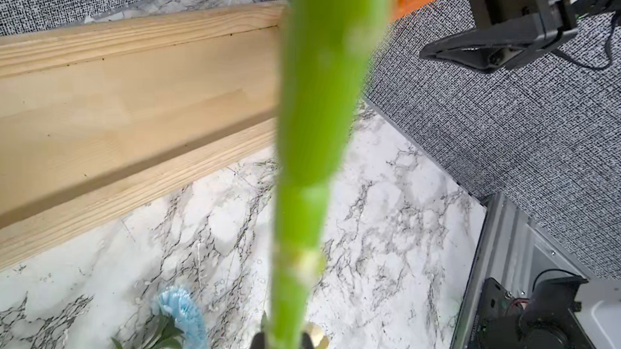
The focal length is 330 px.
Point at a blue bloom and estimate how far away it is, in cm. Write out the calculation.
Position in the image: (173, 303)
Opposite edges: (162, 291), (207, 347)
Size in the image = √((207 - 162)² + (347 - 291)²) = 72 px
True size ≈ 6.5 cm
Distance from the camera = focal length × true size / size in the image = 330 × 6.5 / 72 = 29.8 cm
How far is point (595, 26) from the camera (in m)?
0.473
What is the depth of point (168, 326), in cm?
32.0
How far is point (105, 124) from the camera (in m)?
0.429
